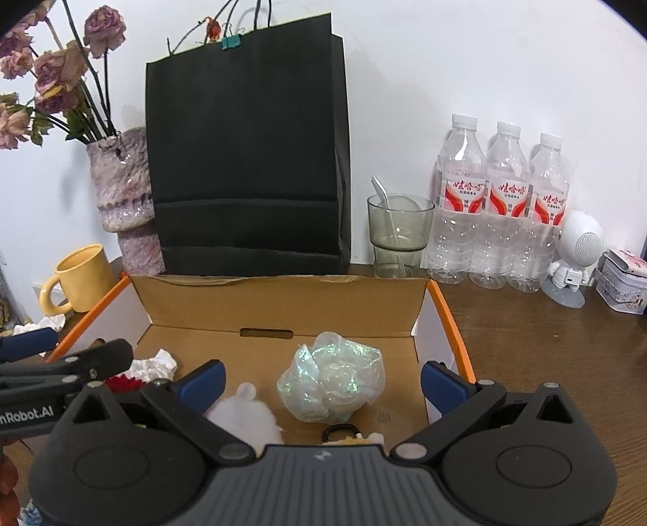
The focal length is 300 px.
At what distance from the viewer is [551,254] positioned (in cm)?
33.8

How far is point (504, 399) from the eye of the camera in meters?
0.076

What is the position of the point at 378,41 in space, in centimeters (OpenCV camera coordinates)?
(6.9, -31.9, 27.9)

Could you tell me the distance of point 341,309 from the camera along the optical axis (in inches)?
11.36

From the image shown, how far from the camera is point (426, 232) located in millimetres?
352

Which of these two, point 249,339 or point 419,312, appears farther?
point 249,339

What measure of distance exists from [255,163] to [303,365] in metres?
0.221

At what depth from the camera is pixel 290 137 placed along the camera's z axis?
0.894 ft

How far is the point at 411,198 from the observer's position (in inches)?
15.34

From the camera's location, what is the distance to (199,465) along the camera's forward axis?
48mm

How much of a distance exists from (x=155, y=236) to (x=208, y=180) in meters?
0.169

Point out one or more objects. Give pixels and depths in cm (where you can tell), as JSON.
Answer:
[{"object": "wooden table", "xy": [546, 344], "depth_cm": 27.6}, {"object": "small black ring", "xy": [339, 432]}, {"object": "shiny cellophane wad", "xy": [332, 382], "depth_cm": 19.3}]

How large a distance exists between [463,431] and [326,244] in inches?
10.99

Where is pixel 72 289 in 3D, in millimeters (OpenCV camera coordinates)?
(-377, -4, 332)

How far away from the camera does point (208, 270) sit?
0.379 metres

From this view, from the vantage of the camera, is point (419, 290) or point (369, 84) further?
point (369, 84)

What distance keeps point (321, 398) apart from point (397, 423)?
0.235 ft

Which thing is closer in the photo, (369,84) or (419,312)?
(419,312)
